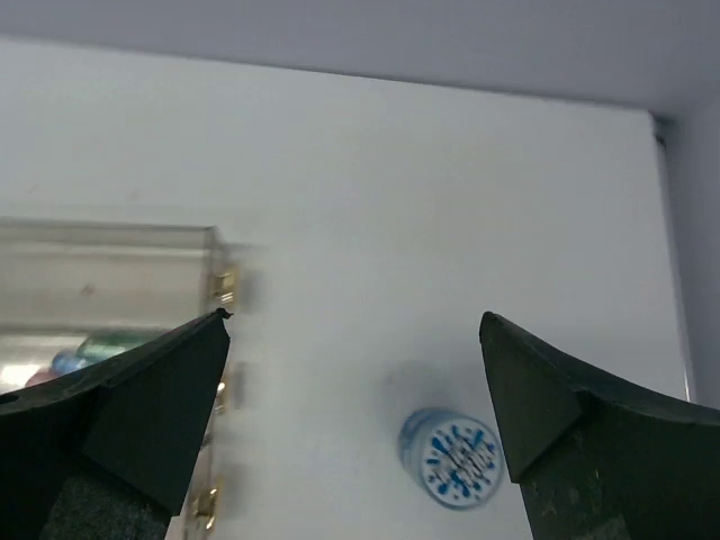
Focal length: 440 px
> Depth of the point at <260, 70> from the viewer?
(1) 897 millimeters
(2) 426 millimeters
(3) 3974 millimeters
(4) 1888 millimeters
2
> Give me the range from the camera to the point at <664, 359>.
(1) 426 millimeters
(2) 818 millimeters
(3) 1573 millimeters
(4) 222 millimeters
1
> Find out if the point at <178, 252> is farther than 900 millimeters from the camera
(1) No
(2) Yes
1
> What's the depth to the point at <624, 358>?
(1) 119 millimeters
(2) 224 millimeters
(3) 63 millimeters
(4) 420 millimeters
4
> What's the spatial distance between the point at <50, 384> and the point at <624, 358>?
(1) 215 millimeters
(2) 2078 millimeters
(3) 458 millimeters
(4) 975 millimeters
3
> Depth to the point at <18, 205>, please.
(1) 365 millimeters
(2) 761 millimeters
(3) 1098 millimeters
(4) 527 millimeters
1
